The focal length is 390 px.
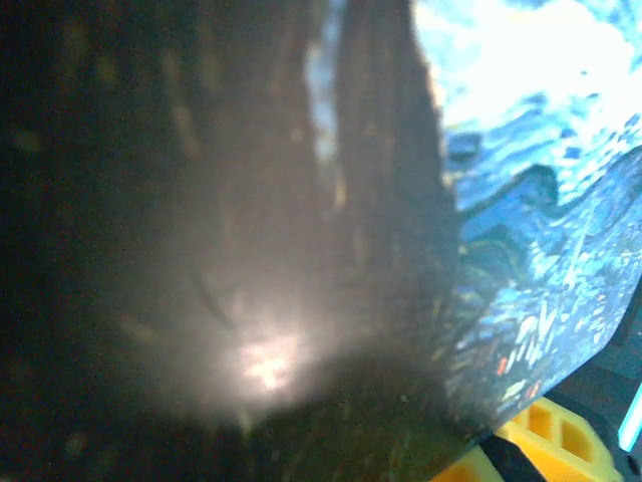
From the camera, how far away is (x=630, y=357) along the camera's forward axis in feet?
1.57

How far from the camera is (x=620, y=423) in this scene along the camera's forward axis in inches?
18.49

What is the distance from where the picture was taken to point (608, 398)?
0.48 meters
